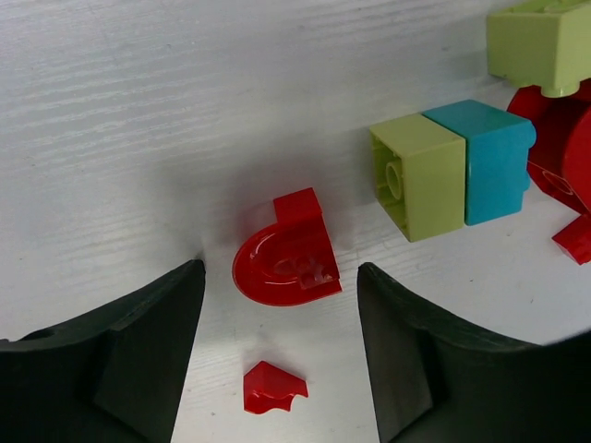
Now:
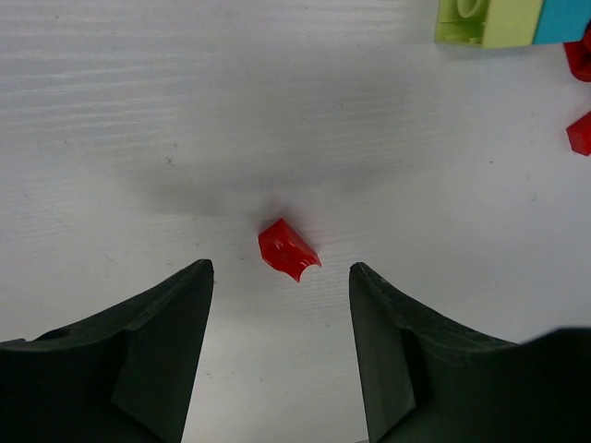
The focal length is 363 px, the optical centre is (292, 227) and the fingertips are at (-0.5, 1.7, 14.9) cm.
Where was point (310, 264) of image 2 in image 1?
[297, 394]
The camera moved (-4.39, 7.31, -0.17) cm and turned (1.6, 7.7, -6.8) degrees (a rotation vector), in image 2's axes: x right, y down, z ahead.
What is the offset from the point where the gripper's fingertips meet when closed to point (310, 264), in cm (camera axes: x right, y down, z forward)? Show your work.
Same point in image 1: (297, 394)
Lens distortion: small
Corrected for the turn = (297, 394) rotated by (-1.6, -7.7, 6.8) degrees = (227, 405)
Disparity in y = 405 - 264 = 141 px
Pixels from centre = 405 - 227 = 178 px
Depth = (focal length * move down - pixels from centre * move ahead) / disparity = (363 * 7.31 - 178 * (-0.17)) / 141 = (2653.53 - (-30.26)) / 141 = 2683.79 / 141 = 19.0 cm
Right of the camera = (x - centre x) * depth / focal length = (310 - 292) * 19.0 / 363 = 0.9 cm
Down from the camera = (y - centre y) * depth / focal length = (264 - 227) * 19.0 / 363 = 1.9 cm
From the fingertips = (right, down, depth) - fingertips = (0.9, 1.9, 19.0) - (-0.5, 1.7, 14.9) = (1.4, 0.2, 4.1) cm
Is that point where the fingertips would close? no
